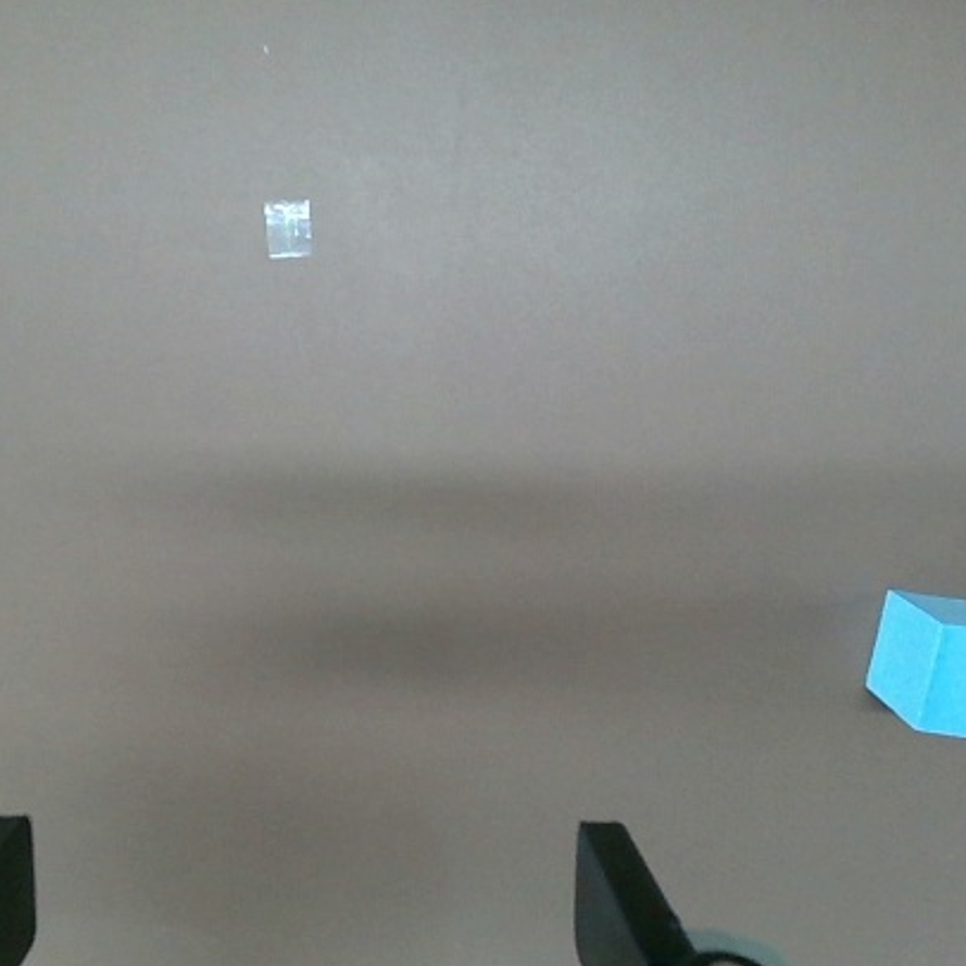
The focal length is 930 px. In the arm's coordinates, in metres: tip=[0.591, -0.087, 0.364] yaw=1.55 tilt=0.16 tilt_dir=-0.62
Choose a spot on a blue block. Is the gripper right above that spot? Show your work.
Blue block: at (964, 669)
Spot straight below the gripper: (406, 458)
Gap right in the image ~ 0.291 m
Gap up in the image ~ -0.102 m
Image right, in the arm's axes = (cos(yaw), sin(yaw)) = (cos(1.55), sin(1.55)) = (0.021, 1.000)
Image up, in the arm's axes = (-sin(yaw), cos(yaw)) = (-1.000, 0.021)
Move = gap right * image right + gap up * image up = 0.291 * (0.021, 1.000) + (-0.102) * (-1.000, 0.021) = (0.108, 0.289) m
New position = tip + move = (0.591, -0.087) + (0.108, 0.289) = (0.699, 0.202) m
Distance to move = sqrt(0.108**2 + 0.289**2) = 0.309 m
Lined up (within 0.02 m)? 0.309 >= 0.02, so no
